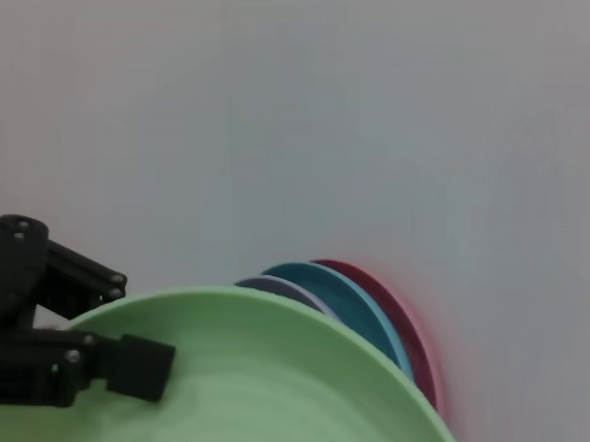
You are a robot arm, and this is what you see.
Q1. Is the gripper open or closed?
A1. Open

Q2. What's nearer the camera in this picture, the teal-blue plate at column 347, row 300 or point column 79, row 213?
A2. the teal-blue plate at column 347, row 300

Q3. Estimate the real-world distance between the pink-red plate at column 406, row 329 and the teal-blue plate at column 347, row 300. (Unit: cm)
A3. 4.6 cm

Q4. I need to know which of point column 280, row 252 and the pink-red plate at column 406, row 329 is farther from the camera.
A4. point column 280, row 252

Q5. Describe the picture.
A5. A black gripper is at the left beside a large light green plate-like object, with purple, blue and red ones behind it against a plain pale grey background.

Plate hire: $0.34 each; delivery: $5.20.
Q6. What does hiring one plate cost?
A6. Hiring one plate costs $0.34.

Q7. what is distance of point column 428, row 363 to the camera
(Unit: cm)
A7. 49.3 cm

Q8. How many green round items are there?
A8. Just one

